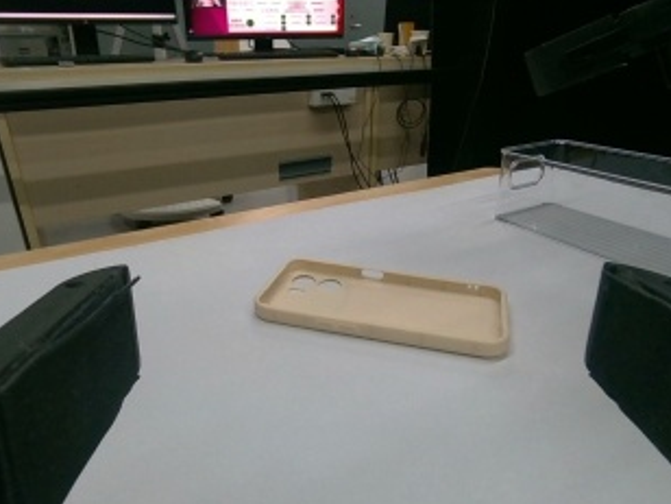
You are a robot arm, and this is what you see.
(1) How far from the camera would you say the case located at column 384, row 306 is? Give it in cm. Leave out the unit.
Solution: 34.4
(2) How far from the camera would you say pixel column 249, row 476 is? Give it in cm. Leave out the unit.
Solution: 20.6
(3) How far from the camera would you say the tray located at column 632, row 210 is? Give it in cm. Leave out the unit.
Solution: 43.2
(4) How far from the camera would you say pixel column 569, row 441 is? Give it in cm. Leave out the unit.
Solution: 22.8
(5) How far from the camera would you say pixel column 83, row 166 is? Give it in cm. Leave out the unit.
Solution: 133.4
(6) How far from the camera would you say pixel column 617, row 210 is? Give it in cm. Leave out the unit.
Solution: 43.9
